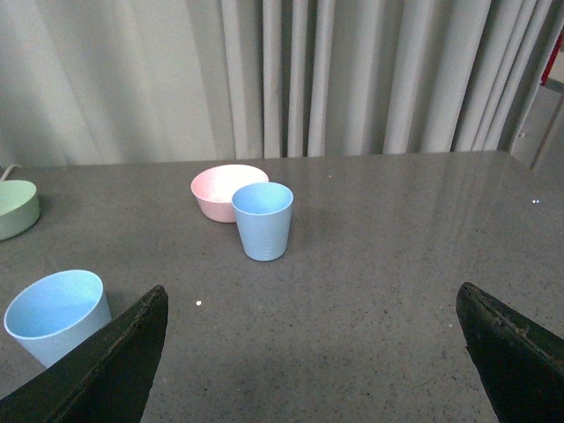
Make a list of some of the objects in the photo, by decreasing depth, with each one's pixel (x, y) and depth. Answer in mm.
white curtain: [98, 81]; 624 mm
pink bowl: [214, 188]; 577 mm
light green bowl: [19, 208]; 507 mm
light blue cup: [263, 211]; 469 mm
light blue cup: [53, 315]; 328 mm

